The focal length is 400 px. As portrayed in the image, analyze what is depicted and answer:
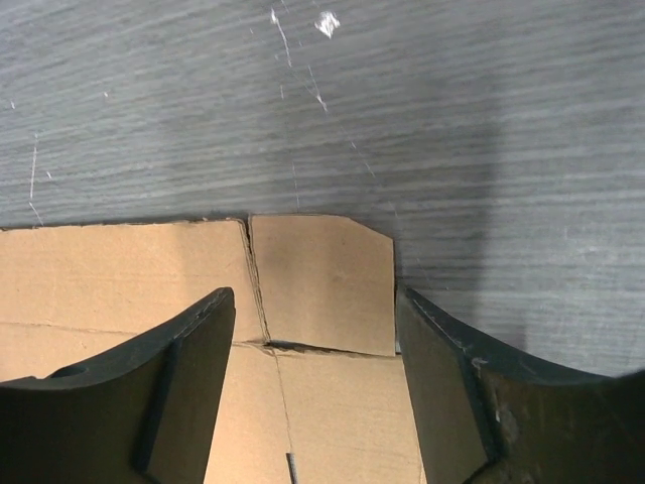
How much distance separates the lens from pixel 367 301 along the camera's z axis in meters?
0.16

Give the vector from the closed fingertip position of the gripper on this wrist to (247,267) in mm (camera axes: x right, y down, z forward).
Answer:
(-28, -9, 20)

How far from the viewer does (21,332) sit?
23.4cm

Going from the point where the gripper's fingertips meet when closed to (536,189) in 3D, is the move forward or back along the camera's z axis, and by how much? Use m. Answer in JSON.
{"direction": "back", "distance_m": 0.026}

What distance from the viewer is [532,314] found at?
5.37 inches

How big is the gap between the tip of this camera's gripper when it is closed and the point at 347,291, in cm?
1.6

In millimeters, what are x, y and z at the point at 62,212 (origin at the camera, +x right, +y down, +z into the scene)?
(-127, -17, 196)

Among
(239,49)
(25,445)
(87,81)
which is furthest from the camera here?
(87,81)

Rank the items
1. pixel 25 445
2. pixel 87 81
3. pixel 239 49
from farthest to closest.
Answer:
1. pixel 87 81
2. pixel 239 49
3. pixel 25 445

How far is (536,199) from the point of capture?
0.12 metres

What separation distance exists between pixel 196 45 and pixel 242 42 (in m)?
0.02

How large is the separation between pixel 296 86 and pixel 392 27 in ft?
0.12

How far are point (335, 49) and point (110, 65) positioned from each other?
0.10 metres

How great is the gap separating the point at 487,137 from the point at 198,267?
0.13 meters

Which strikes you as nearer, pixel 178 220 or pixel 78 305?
pixel 178 220

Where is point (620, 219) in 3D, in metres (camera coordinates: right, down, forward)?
(0.092, -0.008, 0.119)

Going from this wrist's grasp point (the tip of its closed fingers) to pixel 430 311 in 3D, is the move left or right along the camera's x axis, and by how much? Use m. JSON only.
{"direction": "right", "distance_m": 0.035}

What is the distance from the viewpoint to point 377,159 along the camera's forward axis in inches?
5.42

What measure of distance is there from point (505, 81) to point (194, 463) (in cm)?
14.0

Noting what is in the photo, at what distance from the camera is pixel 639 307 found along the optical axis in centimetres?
12.5

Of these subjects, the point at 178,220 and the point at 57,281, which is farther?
the point at 57,281

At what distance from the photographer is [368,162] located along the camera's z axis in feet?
0.46

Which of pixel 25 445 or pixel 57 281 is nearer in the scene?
pixel 25 445

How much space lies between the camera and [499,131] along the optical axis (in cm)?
12.2

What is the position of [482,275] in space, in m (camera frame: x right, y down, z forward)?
(0.058, 0.010, 0.138)

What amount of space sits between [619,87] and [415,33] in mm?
59

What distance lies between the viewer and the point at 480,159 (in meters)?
0.13
